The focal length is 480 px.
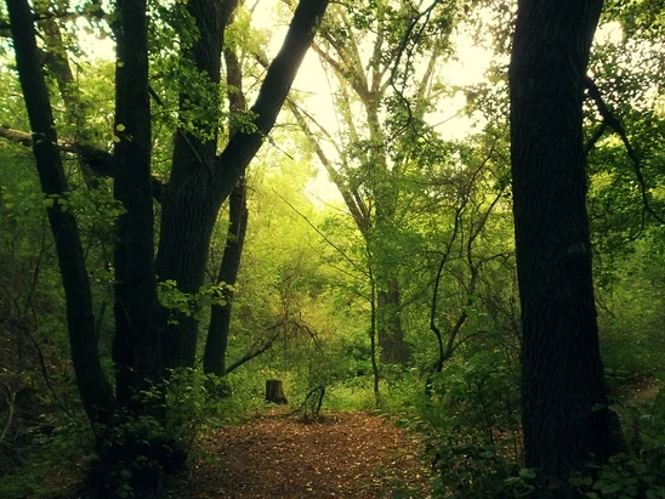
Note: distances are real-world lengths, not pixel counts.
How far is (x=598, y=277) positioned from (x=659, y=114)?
237cm

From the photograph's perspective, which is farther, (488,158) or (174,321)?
(488,158)

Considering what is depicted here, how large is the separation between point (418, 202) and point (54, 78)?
5.76 metres

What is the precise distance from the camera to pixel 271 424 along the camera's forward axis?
686 centimetres

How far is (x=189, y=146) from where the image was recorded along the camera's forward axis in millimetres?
5588

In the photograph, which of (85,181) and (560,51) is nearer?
(560,51)

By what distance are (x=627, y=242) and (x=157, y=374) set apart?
5.76 m

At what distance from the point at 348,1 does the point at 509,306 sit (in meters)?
4.58

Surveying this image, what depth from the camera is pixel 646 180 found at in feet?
22.0

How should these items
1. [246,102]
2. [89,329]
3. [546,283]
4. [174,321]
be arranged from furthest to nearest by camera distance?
1. [246,102]
2. [174,321]
3. [89,329]
4. [546,283]

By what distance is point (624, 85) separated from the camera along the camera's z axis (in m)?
5.58

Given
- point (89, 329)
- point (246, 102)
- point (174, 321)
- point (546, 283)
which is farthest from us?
point (246, 102)

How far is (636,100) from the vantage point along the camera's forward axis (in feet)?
19.1

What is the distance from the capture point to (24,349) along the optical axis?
28.1 ft

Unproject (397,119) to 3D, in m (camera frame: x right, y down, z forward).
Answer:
(0.79, -1.58, 5.92)

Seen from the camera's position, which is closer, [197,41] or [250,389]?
[197,41]

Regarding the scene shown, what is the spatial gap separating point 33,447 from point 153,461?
12.9 ft

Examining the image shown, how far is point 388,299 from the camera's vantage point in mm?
11520

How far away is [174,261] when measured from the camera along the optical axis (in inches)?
219

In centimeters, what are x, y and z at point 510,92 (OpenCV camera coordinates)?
(122, -107, 334)

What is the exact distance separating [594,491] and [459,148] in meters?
5.35

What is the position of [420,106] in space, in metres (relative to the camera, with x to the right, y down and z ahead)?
(1.36, -2.21, 7.51)

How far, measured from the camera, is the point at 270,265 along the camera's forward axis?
14713mm
